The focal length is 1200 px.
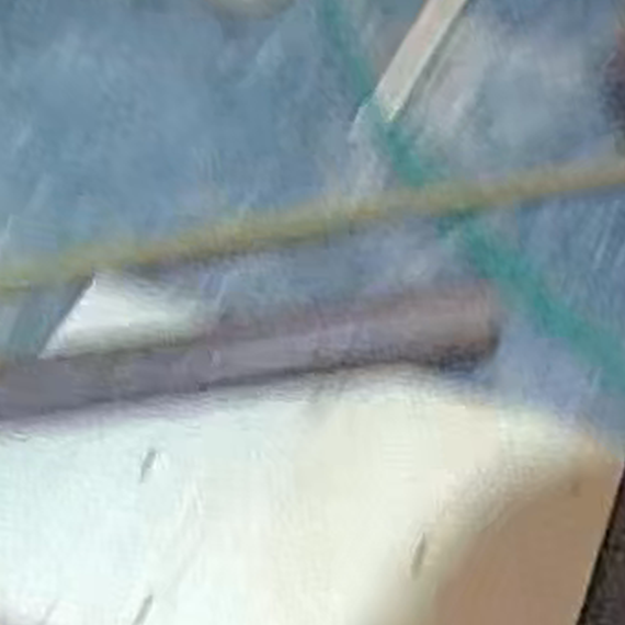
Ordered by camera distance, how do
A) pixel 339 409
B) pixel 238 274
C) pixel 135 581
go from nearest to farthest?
pixel 135 581 < pixel 339 409 < pixel 238 274

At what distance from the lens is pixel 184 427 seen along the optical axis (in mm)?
509

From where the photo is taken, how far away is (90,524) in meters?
0.48

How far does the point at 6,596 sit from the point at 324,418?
0.469 ft

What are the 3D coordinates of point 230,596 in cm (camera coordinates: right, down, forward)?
(-3.1, 10.9, 46.6)

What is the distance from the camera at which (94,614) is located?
18.31 inches

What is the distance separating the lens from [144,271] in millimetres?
566

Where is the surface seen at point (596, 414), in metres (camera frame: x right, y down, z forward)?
(0.126, 0.045, 0.524)

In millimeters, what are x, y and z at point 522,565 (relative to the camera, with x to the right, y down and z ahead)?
(86, 103, 485)

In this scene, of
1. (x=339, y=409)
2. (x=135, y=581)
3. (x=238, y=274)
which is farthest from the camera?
(x=238, y=274)

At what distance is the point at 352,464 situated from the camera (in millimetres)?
503

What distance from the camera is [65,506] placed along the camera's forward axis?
492 mm

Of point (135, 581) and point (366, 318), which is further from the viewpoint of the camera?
point (366, 318)

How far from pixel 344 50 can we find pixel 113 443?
0.972 ft

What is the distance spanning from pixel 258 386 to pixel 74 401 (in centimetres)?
7.8

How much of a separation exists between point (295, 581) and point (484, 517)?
0.08 m

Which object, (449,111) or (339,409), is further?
(449,111)

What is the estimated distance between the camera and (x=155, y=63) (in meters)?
0.67

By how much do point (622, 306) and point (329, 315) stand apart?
0.14 m

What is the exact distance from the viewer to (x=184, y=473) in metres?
0.49

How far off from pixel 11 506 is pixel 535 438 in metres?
0.22

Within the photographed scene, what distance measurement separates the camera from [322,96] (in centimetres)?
65.7
